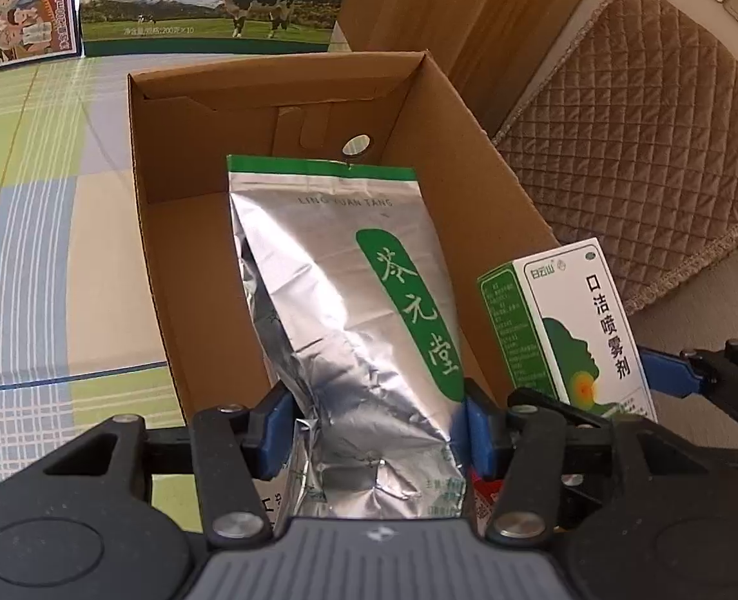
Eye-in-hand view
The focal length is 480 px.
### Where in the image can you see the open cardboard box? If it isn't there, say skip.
x=183, y=209

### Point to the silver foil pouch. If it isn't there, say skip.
x=350, y=312

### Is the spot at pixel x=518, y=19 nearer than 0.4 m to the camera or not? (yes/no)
No.

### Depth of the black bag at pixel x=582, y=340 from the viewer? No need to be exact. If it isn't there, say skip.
skip

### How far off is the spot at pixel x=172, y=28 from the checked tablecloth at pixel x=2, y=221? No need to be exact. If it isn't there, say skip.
Approx. 0.25 m.

